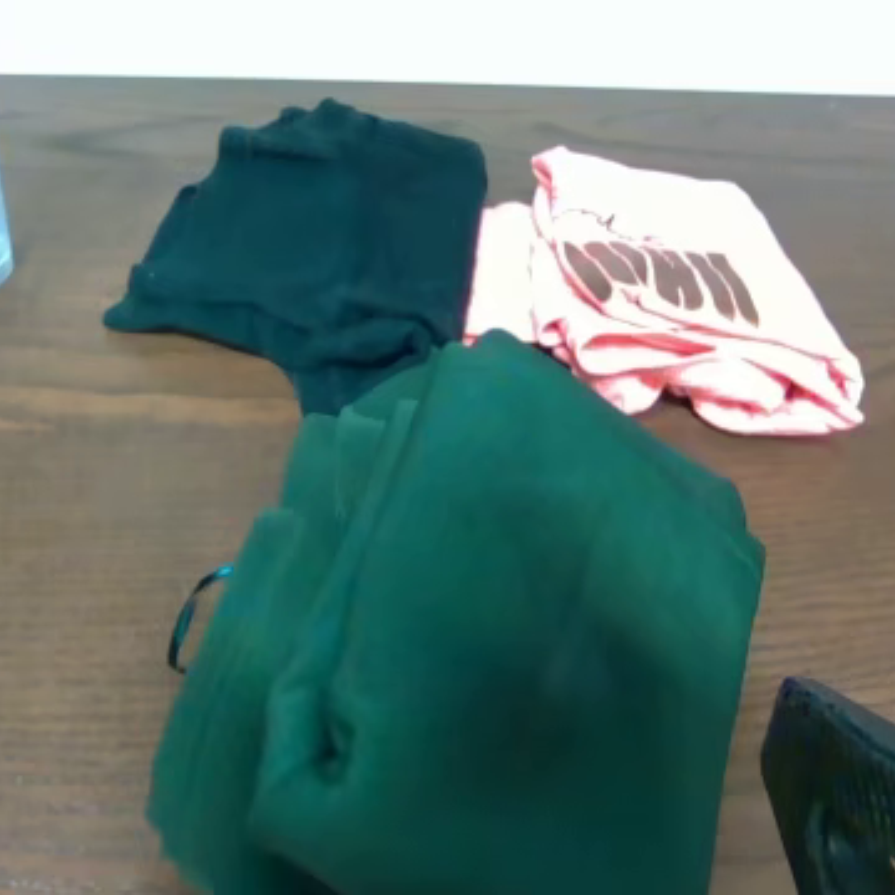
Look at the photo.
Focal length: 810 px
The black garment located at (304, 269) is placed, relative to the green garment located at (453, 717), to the left in this shot.
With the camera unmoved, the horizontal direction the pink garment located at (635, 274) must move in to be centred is left.
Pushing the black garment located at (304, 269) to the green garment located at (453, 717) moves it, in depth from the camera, closer
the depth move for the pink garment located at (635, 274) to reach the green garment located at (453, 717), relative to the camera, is closer
